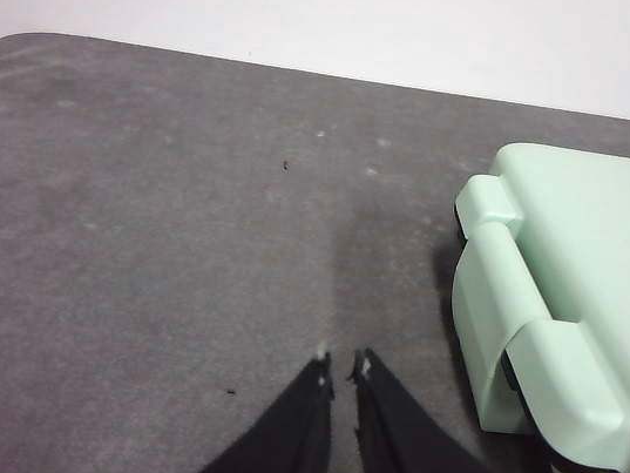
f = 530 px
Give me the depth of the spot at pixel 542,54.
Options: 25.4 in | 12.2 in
25.4 in
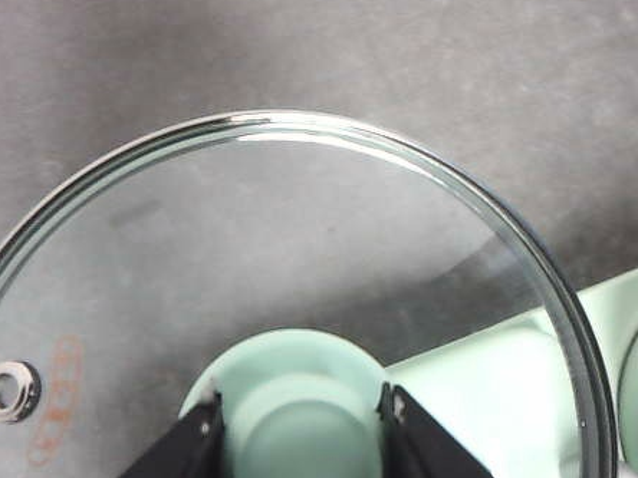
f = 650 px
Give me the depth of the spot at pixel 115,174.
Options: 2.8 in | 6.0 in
6.0 in
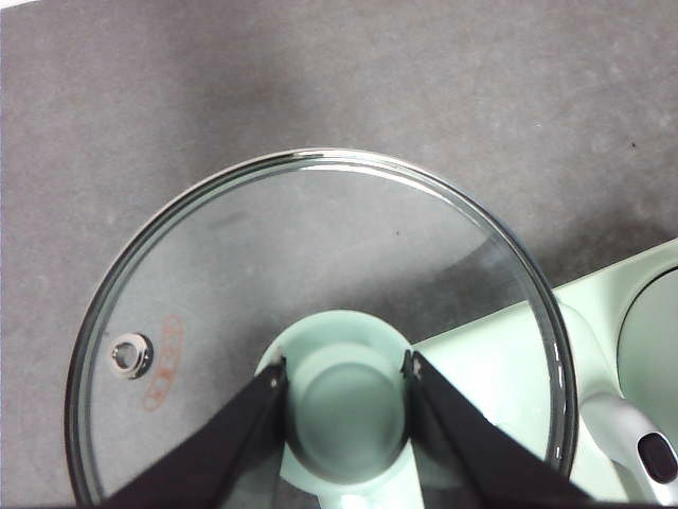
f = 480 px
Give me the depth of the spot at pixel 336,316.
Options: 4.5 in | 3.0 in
4.5 in
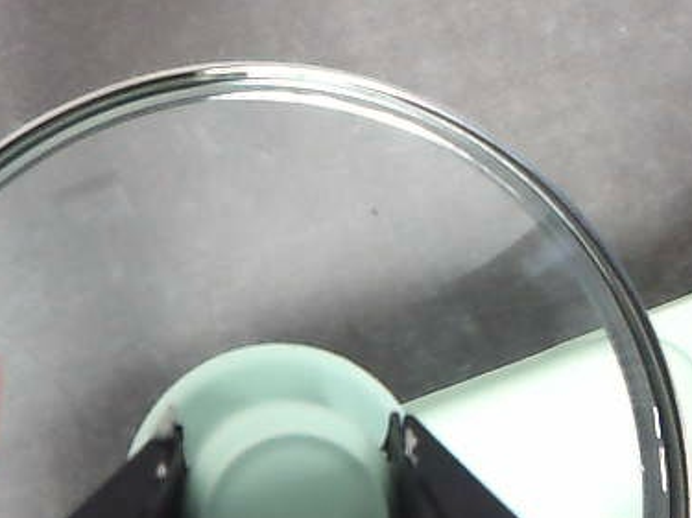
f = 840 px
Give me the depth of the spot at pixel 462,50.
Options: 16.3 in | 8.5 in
16.3 in
